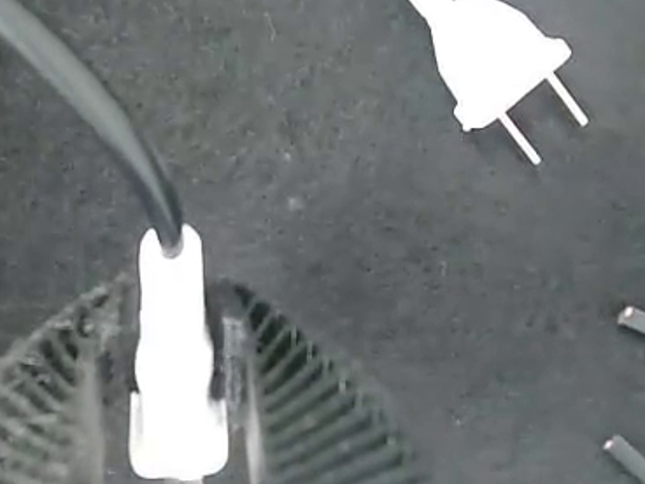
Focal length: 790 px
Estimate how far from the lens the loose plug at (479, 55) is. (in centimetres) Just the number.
16.3

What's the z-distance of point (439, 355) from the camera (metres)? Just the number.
0.176

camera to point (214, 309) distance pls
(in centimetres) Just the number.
12.2

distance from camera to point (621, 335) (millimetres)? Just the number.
181

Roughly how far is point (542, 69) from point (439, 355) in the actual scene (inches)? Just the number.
2.5

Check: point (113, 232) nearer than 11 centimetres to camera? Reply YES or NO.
NO

